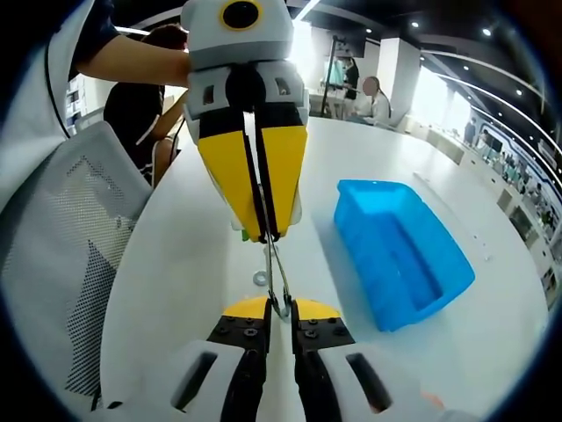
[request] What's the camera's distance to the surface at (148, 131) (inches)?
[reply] Approximately 21 inches.
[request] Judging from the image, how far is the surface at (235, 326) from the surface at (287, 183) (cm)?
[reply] Around 7 centimetres.
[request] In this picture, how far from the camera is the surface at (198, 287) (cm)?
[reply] Roughly 15 centimetres from the viewpoint.
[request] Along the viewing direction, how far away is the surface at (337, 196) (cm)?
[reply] 28 centimetres from the camera.
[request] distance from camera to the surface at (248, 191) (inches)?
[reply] I'd say 3 inches.
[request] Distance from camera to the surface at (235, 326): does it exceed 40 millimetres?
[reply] yes
